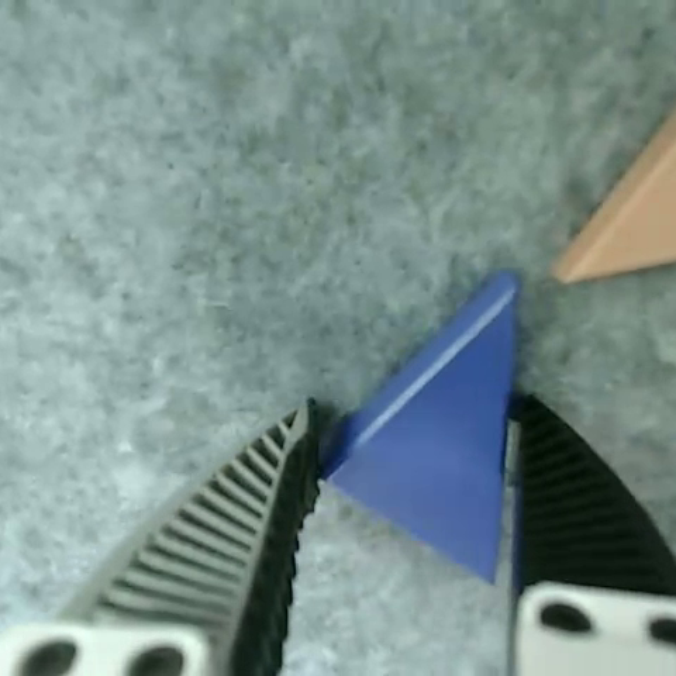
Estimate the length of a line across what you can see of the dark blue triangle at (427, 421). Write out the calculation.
Actual size ≈ 2.9 cm
Edges: (349, 416), (507, 427)
Size in pixels = √((507 - 349)² + (427 - 416)²) = 158 px
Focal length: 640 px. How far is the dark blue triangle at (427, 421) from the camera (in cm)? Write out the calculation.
Depth = focal length × actual size / size in pixels = 640 × 2.9 / 158 = 11.7 cm
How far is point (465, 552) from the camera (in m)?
0.13
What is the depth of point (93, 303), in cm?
11.6
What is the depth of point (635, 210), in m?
0.10
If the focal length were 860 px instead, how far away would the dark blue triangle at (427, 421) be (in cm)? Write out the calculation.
Depth = focal length × actual size / size in pixels = 860 × 2.9 / 158 = 15.8 cm
